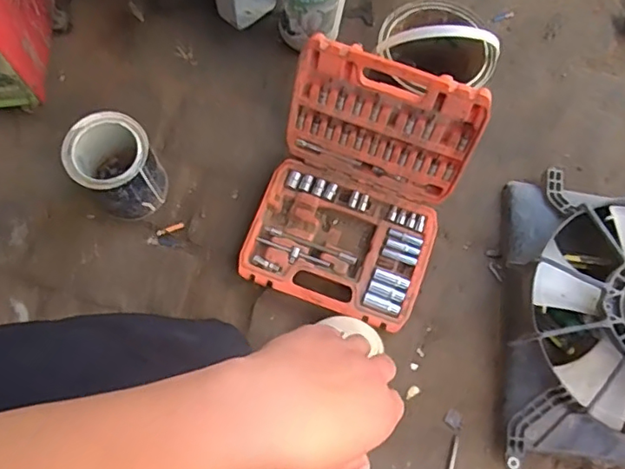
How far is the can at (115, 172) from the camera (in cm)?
77.1
